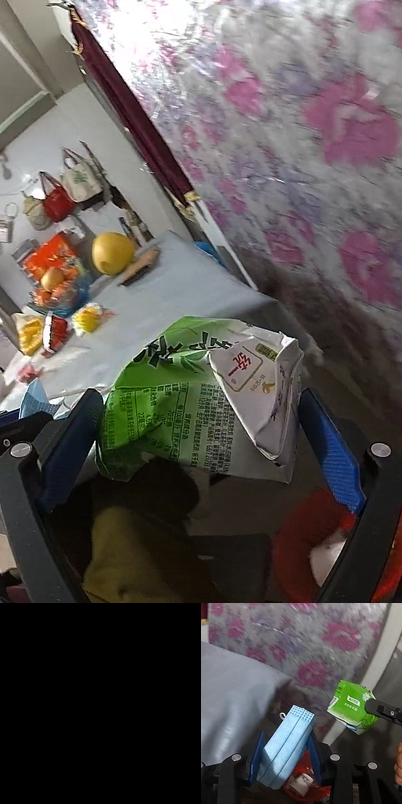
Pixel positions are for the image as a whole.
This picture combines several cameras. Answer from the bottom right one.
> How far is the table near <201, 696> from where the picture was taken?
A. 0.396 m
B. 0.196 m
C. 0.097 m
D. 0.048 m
B
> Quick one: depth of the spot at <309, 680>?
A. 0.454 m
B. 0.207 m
A
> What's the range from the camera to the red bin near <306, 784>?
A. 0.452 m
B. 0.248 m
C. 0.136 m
A
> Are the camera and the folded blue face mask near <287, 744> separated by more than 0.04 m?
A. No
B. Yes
B
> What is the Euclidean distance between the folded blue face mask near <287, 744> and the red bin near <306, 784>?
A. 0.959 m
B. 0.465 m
B
